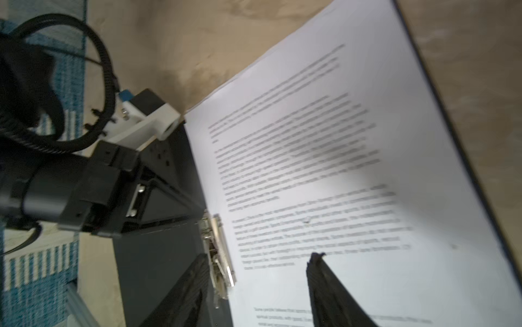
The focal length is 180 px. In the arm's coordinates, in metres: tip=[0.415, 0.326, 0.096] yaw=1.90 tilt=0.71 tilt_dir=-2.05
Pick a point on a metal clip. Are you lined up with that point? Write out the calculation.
Metal clip: at (211, 226)
Going straight down, the gripper lands at: (301, 224)
Offset right in the image ≈ -0.109 m
Offset up in the image ≈ -0.018 m
Image right, in the arm's axes = (cos(yaw), sin(yaw)) = (cos(1.90), sin(1.90)) = (-0.323, 0.946)
Image up, in the arm's axes = (-sin(yaw), cos(yaw)) = (-0.946, -0.323)
Move = offset right × image right + offset up × image up = -0.109 × (-0.323, 0.946) + (-0.018) × (-0.946, -0.323) = (0.052, -0.097) m
Target = tip + move = (0.415, 0.326) + (0.052, -0.097) = (0.467, 0.229) m
Length of the move = √(0.052² + (-0.097)²) = 0.110 m
Lined up (within 0.02 m)? 0.110 ≥ 0.02, so no
